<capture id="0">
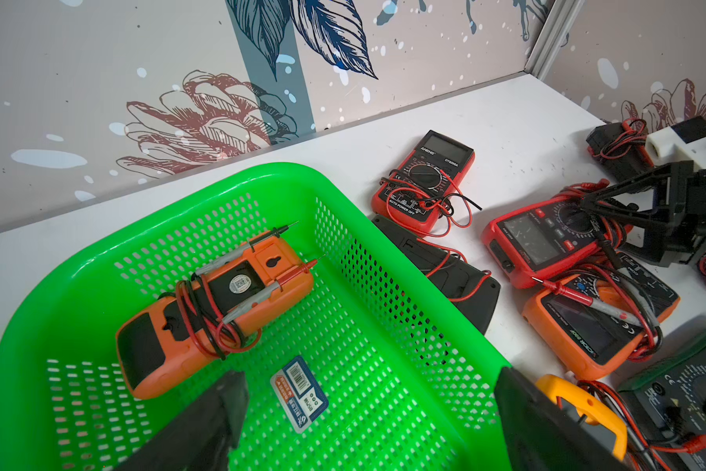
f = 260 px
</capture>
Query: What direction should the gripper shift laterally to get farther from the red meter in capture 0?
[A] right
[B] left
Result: [B] left
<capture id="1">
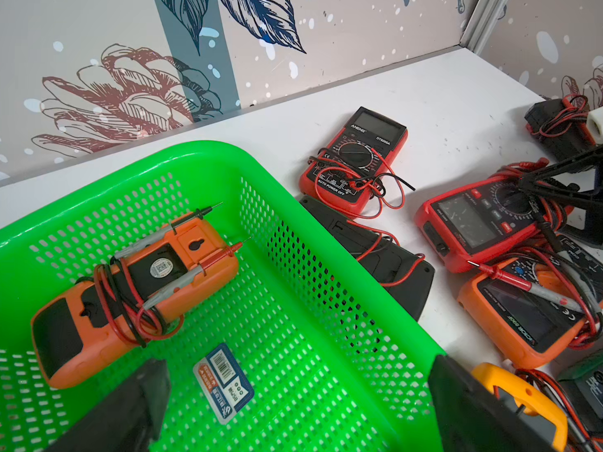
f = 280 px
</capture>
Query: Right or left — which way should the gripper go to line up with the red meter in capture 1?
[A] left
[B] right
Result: [B] right
